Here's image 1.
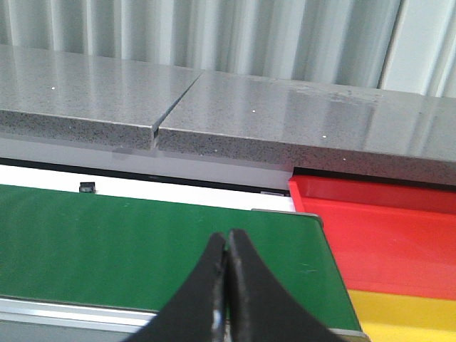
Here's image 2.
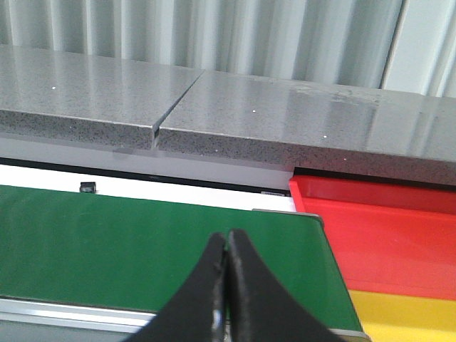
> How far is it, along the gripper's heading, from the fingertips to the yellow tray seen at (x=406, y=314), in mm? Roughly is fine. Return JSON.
{"value_mm": 171}
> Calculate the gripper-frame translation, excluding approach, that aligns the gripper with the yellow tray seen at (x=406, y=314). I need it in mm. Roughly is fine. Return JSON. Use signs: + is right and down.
{"right_mm": 169, "down_mm": 184}
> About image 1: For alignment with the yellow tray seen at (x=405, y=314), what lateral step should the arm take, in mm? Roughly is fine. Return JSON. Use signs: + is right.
{"right_mm": 169}
